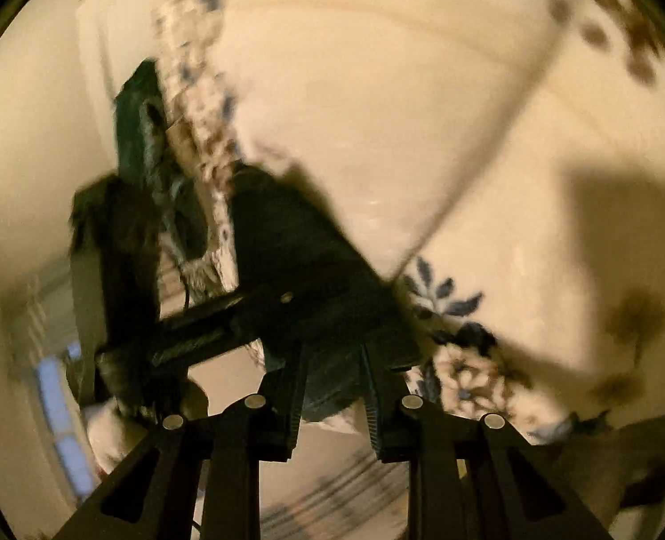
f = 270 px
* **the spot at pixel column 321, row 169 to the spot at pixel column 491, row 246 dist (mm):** 99
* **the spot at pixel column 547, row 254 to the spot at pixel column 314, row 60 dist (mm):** 135
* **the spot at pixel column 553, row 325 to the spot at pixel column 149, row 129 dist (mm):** 549
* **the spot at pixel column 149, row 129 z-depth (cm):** 34.4
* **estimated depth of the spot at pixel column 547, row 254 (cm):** 8.1
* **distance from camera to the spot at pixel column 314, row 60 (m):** 0.105
